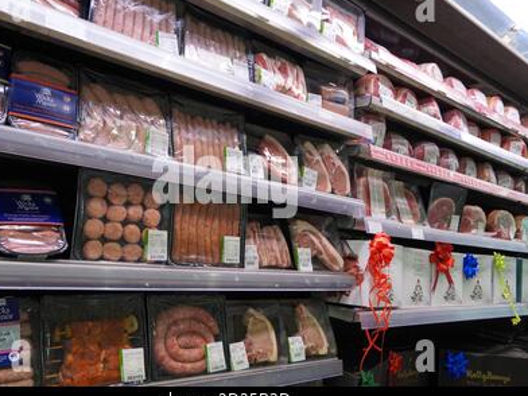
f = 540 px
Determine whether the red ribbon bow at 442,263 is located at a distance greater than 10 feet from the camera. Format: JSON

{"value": false}

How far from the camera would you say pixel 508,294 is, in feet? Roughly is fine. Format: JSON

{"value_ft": 7}

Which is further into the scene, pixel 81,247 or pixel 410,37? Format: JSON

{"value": "pixel 410,37"}

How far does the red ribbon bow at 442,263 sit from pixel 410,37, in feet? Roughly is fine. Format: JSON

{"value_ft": 3}

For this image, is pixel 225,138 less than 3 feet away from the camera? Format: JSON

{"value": false}

